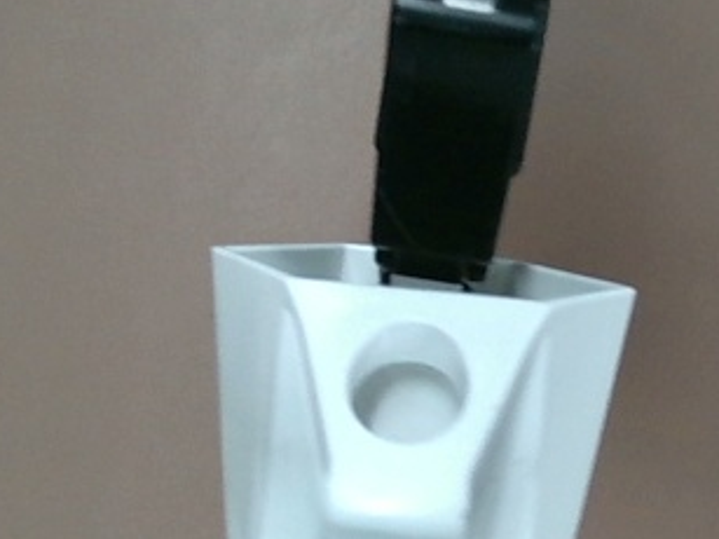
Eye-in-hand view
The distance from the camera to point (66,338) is 0.548 m.
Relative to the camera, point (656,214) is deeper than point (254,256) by 0.303 m.
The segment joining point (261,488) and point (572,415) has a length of 0.080 m.
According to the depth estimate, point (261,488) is 0.229 m from the camera.
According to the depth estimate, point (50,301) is 0.551 m from the camera.
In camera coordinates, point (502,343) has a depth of 0.209 m.
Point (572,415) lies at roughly 0.224 m from the camera.
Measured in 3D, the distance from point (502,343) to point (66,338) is 0.394 m.
